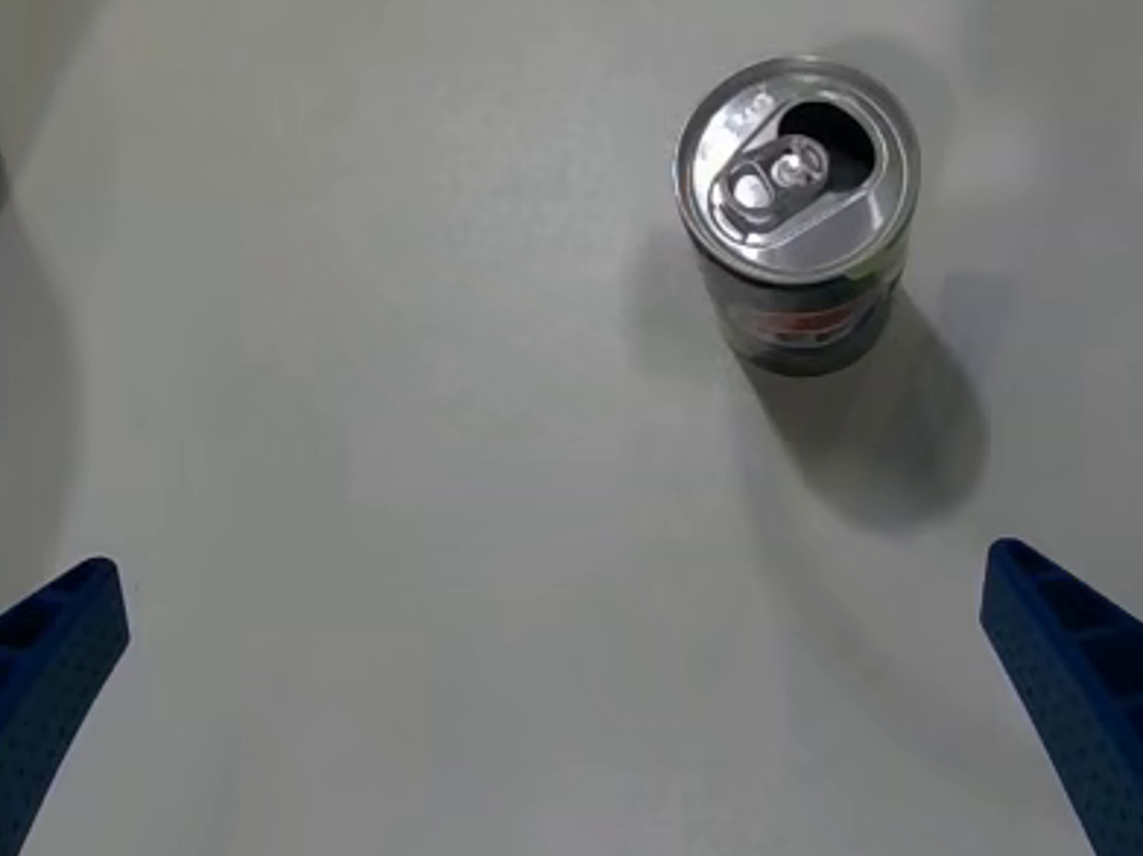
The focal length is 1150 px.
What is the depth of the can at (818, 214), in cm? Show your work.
Real span ≈ 4.8 cm
Opposite edges: (682, 214), (910, 214)
Apparent span = 910 − 682 = 228 px
Depth = focal length × real span ÷ apparent span = 1150 × 4.8 ÷ 228 = 24.2 cm
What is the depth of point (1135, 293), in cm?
32.3
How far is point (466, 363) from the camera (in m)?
0.358
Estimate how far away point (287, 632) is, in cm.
34.5
